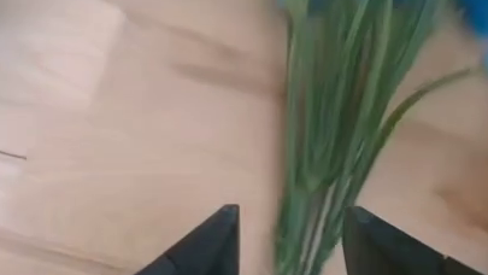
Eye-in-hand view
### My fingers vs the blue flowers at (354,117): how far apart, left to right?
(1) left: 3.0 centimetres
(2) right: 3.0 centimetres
2

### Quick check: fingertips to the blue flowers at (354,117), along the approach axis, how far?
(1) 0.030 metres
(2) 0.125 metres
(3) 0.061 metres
3

